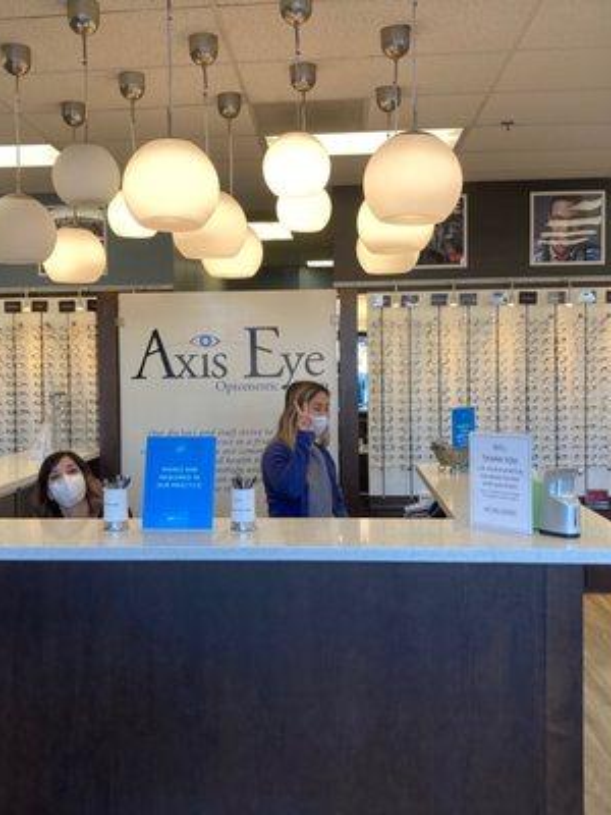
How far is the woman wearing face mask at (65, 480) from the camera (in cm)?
364.8
